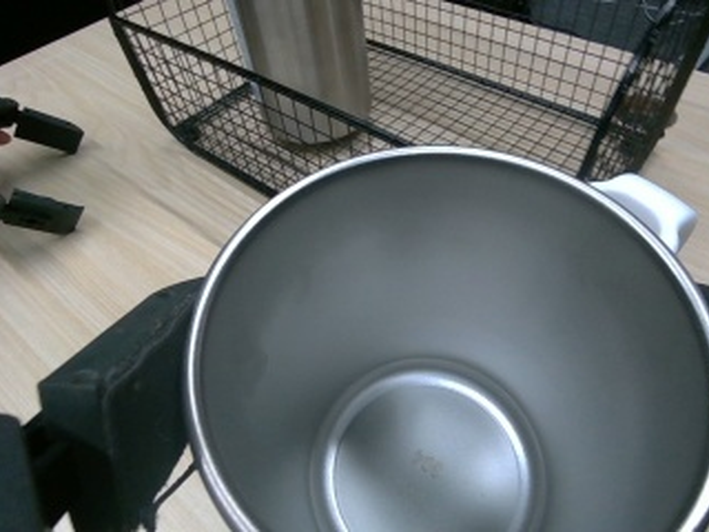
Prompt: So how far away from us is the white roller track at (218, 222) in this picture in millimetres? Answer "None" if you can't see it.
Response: None

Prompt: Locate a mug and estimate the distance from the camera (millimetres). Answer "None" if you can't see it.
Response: (457, 366), 112 mm

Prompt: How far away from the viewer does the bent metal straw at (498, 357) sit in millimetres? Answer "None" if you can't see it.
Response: None

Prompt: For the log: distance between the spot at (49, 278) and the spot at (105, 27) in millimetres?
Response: 353 mm

